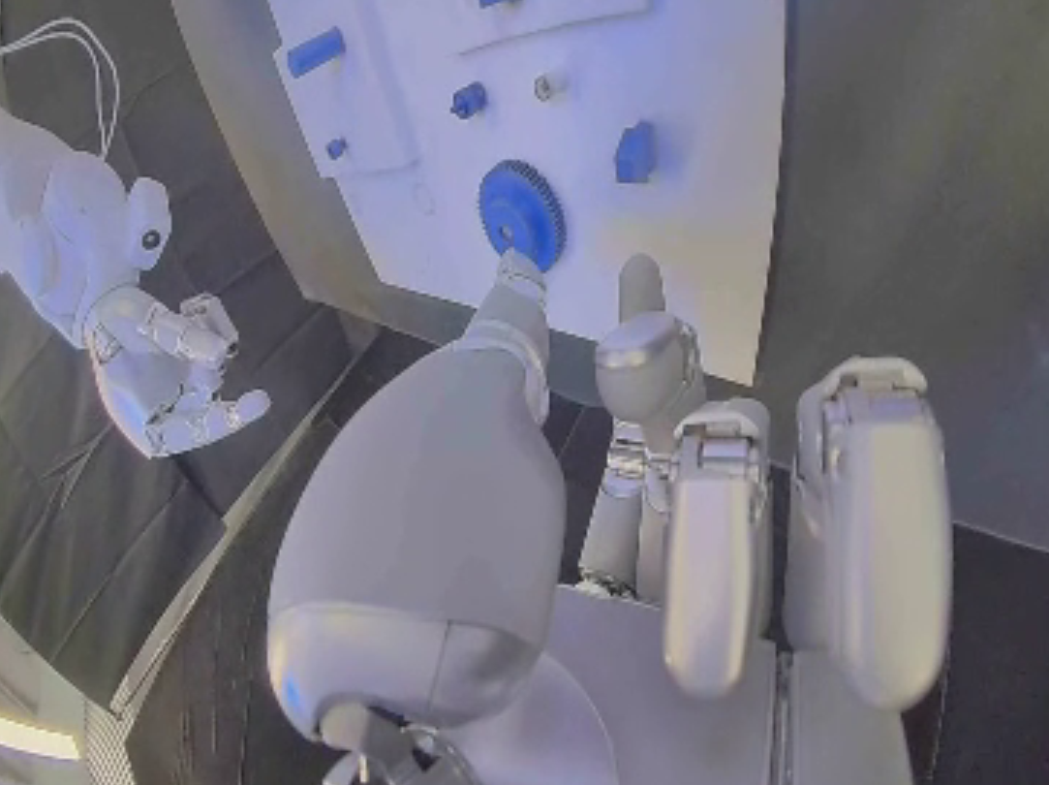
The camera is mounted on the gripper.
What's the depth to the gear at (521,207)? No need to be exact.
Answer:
21 cm
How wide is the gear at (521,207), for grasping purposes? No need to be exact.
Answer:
6 cm
